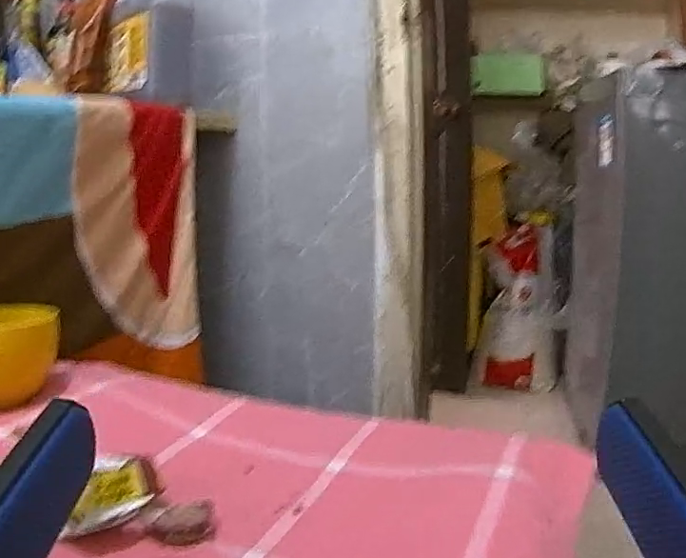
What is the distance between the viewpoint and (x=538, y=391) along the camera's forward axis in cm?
160.9

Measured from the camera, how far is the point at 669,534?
0.074m

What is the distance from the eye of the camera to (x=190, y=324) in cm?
68.9

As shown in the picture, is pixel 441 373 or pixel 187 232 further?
pixel 441 373

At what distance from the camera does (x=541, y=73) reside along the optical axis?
5.497ft

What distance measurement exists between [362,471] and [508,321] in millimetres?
1354

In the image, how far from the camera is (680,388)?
40.43 inches

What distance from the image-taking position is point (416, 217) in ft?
2.591

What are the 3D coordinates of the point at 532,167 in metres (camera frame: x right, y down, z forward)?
(0.553, -0.321, 1.620)

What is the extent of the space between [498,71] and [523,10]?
1.120ft

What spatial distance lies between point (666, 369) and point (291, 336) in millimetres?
748

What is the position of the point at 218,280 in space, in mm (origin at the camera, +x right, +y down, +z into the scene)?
(-185, 3, 855)

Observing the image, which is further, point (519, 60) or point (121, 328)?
point (519, 60)

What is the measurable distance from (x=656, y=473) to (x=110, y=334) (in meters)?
0.608

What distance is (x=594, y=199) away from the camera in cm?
121.1

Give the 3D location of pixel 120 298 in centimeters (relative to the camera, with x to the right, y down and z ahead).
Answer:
(-24.4, 2.3, 61.0)

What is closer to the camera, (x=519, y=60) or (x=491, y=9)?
(x=519, y=60)

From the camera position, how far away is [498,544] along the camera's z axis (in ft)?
0.807

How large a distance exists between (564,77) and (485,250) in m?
0.636

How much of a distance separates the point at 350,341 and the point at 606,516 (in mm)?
656

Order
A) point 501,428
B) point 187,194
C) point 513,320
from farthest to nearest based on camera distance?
point 513,320 → point 501,428 → point 187,194

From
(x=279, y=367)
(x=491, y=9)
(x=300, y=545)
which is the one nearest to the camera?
(x=300, y=545)

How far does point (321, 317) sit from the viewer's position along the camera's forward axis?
0.822 m
